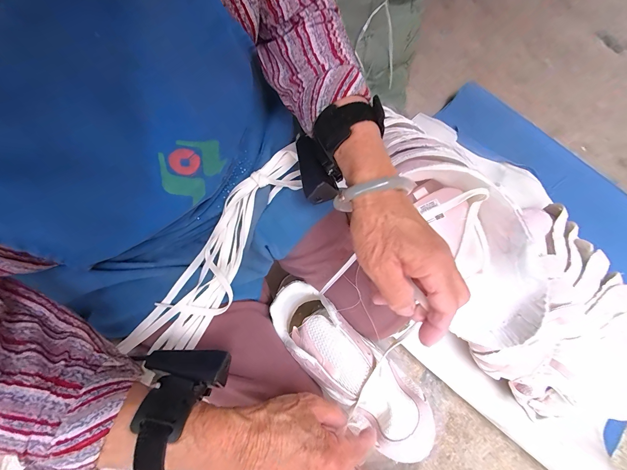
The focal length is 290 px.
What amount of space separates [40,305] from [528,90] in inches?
47.53

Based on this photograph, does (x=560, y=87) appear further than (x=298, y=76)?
Yes

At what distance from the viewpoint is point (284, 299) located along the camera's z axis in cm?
37.8

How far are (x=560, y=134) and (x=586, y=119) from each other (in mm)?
68

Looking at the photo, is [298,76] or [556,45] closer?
[298,76]

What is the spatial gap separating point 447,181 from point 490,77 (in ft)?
2.685

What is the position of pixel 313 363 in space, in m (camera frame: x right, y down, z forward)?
(0.000, 0.143, 0.318)

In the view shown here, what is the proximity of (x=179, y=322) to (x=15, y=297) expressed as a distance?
13.2cm

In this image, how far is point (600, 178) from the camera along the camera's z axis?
0.756m

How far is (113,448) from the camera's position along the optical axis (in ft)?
0.652

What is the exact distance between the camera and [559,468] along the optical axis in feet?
1.836

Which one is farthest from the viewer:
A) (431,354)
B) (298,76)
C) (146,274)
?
(431,354)

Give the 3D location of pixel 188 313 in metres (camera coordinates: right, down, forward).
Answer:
(-0.137, 0.086, 0.313)

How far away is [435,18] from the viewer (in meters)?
0.969

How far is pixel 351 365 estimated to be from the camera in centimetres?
31.6

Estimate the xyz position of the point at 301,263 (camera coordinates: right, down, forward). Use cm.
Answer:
(-1.5, 3.7, 37.2)

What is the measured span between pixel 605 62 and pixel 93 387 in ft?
4.685

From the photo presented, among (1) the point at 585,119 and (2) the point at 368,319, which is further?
(1) the point at 585,119

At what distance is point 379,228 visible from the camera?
0.209 m

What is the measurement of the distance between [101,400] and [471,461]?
2.356ft

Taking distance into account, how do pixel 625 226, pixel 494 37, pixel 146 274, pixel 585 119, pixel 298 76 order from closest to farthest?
pixel 298 76 → pixel 146 274 → pixel 625 226 → pixel 585 119 → pixel 494 37

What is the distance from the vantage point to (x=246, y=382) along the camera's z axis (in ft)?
1.000

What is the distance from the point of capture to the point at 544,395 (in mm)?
534
